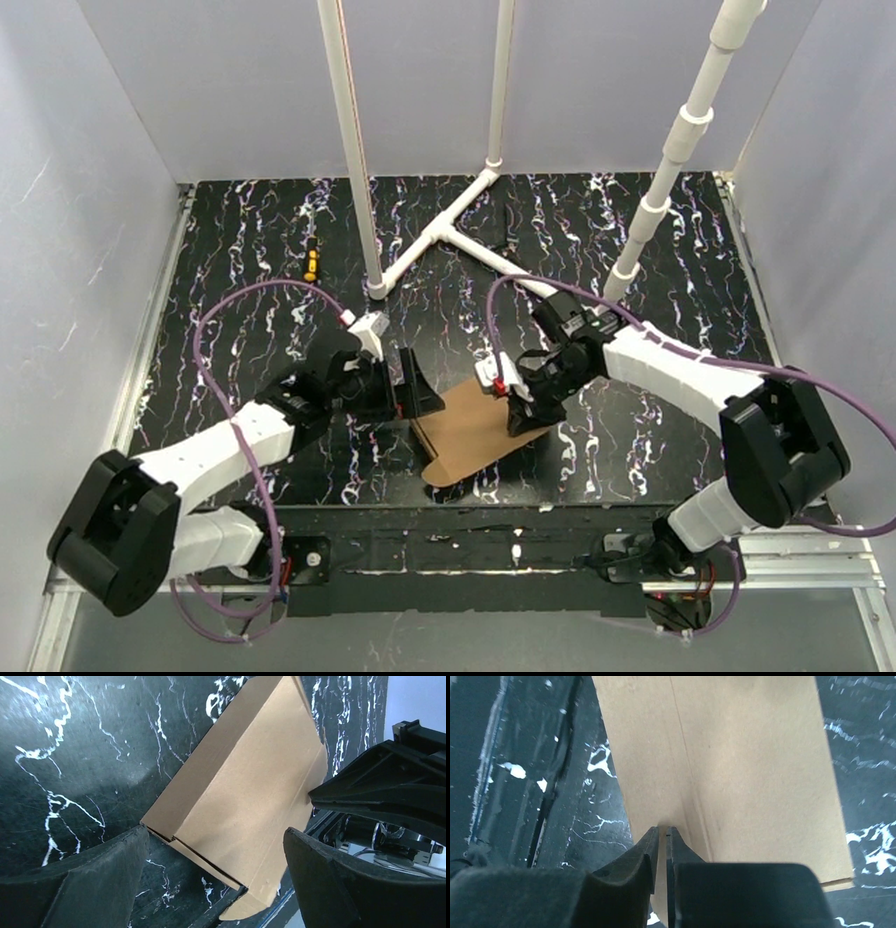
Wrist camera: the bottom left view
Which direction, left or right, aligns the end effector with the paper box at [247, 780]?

right

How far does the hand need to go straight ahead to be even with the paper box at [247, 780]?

approx. 2 in

